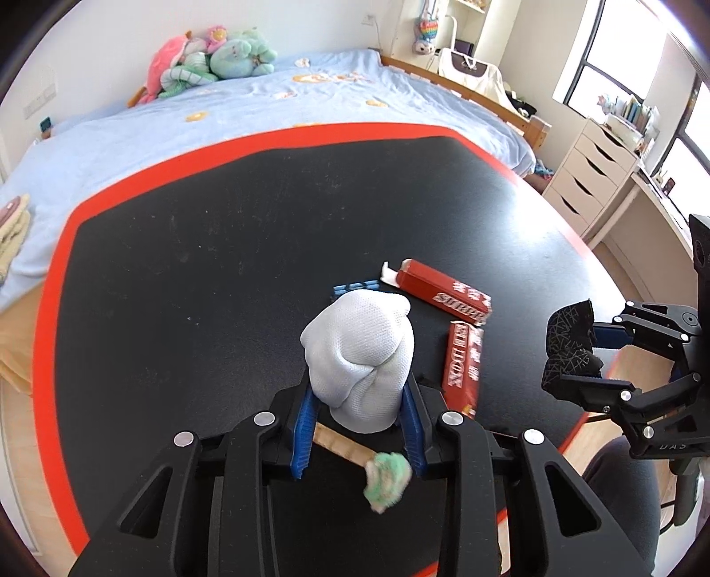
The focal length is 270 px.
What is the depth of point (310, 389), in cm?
9.8
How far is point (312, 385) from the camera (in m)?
0.099
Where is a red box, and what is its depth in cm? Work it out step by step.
Position in the image: (417, 279)
Endpoints: (429, 303), (444, 273)
Apparent size = sqrt((444 - 429)^2 + (303 - 273)^2) = 34 px
Real size ≈ 2.7 cm
Distance from the camera = focal length * real size / apparent size = 270 * 2.7 / 34 = 21.4 cm
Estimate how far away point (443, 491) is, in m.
0.138
